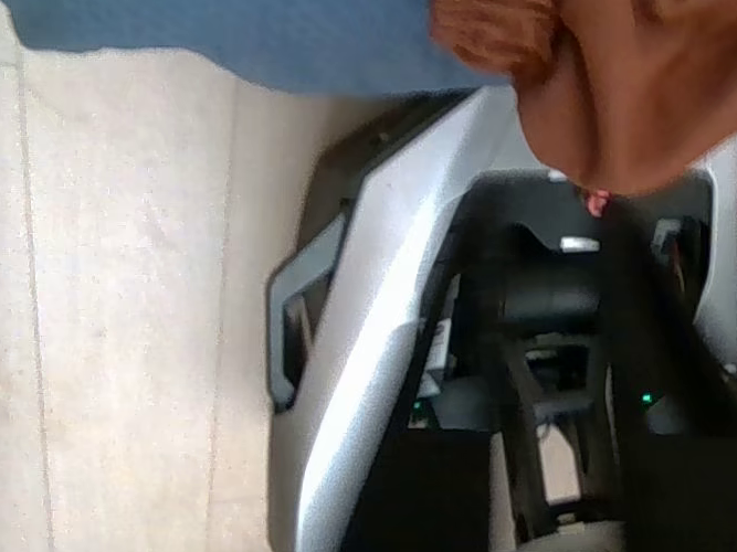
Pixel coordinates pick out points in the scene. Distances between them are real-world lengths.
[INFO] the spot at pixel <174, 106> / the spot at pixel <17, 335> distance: 30.6 cm
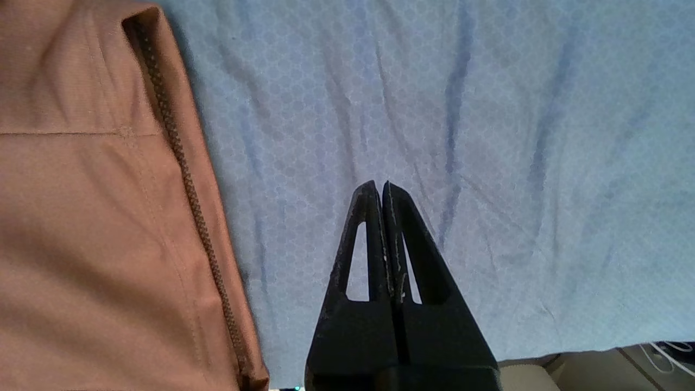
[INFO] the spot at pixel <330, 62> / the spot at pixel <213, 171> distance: 7.9 cm
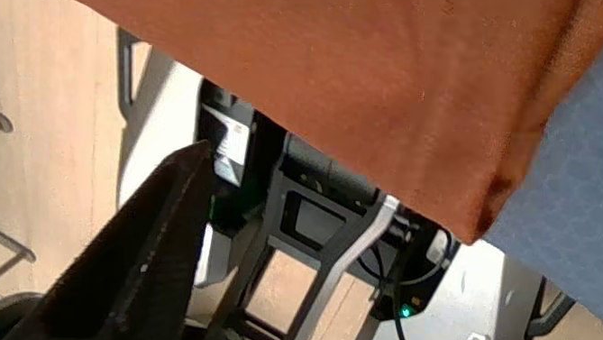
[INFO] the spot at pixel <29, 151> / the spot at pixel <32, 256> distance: 40.1 cm
